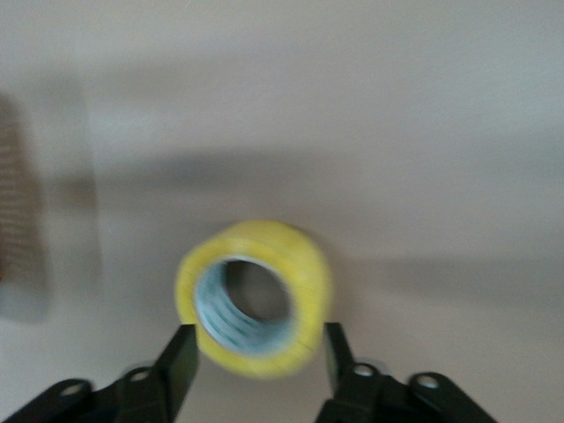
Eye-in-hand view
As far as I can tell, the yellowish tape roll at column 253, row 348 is 0.255 m from the camera.
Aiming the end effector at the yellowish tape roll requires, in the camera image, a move down.
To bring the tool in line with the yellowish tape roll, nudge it left.
